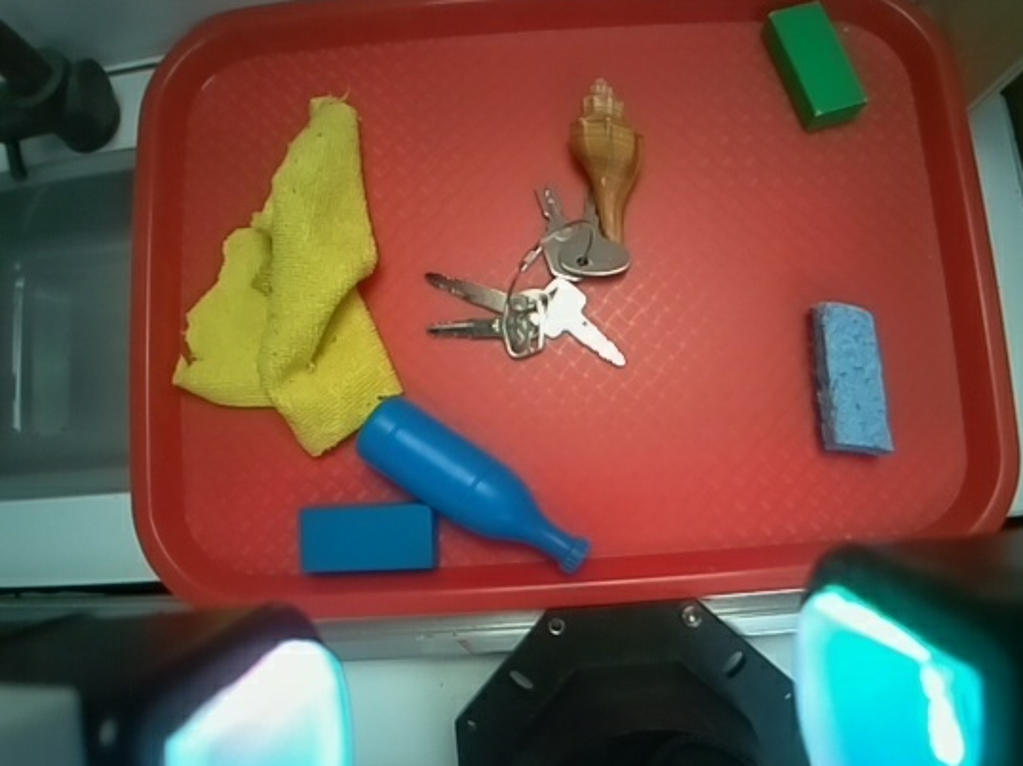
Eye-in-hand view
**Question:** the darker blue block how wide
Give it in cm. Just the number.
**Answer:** 3.2

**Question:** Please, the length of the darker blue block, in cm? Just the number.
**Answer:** 6.5

